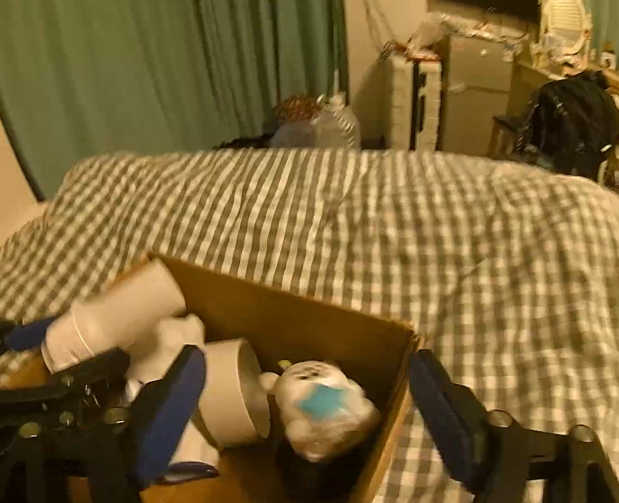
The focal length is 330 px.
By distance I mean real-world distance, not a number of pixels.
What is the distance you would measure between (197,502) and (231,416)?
9.2 cm

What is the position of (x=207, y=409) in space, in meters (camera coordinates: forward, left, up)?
(0.179, 0.064, -0.098)

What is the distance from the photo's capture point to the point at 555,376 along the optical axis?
0.178 metres

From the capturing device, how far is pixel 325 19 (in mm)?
1713

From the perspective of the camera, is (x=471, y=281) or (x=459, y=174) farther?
(x=459, y=174)

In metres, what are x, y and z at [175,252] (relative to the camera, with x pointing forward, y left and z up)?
(0.349, 0.153, 0.000)

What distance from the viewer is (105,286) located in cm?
31.5

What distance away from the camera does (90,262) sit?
0.308 m

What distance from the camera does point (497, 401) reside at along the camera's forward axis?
0.635 ft

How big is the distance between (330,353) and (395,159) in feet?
1.016

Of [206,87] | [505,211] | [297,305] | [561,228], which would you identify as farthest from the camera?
[206,87]

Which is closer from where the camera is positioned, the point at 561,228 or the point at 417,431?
the point at 417,431

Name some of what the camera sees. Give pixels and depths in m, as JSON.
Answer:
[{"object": "white plush toy", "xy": [325, 412], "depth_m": 0.166}, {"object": "tape roll", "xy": [235, 401], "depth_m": 0.180}, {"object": "green curtain", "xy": [161, 27], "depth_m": 1.254}, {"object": "dryer", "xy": [119, 322], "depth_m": 0.157}]

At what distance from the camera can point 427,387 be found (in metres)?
0.085

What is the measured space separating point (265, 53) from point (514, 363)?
7.308 ft

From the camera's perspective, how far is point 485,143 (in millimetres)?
1648

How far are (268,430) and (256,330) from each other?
2.93 inches

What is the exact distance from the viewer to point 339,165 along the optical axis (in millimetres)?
428
